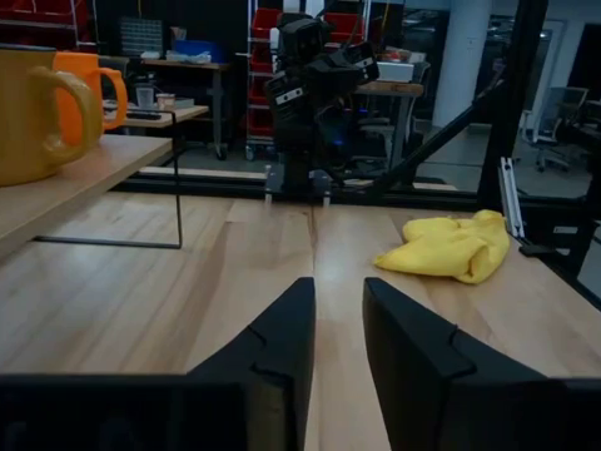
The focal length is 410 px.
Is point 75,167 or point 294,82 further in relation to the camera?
point 294,82

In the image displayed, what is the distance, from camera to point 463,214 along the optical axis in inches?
30.05

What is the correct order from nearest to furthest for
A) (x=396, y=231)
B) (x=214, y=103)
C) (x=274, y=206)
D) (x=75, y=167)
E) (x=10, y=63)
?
(x=10, y=63)
(x=75, y=167)
(x=396, y=231)
(x=274, y=206)
(x=214, y=103)

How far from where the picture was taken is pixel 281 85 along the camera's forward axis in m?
0.559

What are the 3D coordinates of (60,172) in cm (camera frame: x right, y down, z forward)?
(-20.1, -4.5, 34.2)

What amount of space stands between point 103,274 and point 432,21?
16.571 ft

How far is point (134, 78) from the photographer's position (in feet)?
7.356

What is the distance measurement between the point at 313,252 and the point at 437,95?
4.828m

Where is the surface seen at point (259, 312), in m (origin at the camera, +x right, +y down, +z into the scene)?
(-0.043, 0.093, 0.434)

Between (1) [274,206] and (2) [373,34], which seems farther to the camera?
(2) [373,34]

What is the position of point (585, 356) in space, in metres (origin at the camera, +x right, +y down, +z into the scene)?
(0.282, 0.130, 0.390)

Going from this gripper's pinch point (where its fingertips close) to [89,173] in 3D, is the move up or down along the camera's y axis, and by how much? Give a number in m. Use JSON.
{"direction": "up", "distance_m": 0.064}

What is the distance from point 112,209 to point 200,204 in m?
0.146

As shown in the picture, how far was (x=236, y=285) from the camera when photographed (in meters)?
0.484

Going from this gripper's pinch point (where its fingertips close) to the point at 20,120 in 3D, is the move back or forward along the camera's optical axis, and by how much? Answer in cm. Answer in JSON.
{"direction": "forward", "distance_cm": 18.4}

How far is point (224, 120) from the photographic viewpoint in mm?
3851

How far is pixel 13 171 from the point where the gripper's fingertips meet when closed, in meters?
0.299

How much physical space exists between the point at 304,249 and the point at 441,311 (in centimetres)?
21.1

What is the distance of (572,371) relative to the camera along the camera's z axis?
36.8cm

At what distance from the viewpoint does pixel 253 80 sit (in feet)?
12.042

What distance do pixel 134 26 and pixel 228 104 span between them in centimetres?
112.7

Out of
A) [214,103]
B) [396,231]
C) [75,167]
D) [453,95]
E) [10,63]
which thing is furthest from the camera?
[453,95]

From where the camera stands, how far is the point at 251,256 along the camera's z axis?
0.553 metres

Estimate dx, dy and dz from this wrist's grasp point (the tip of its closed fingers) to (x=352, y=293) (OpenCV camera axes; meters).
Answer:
(0.049, 0.061, 0.370)

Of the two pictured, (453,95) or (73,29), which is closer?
(73,29)

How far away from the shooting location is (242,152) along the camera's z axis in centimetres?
407.4

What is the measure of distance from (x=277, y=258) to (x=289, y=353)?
19.28 inches
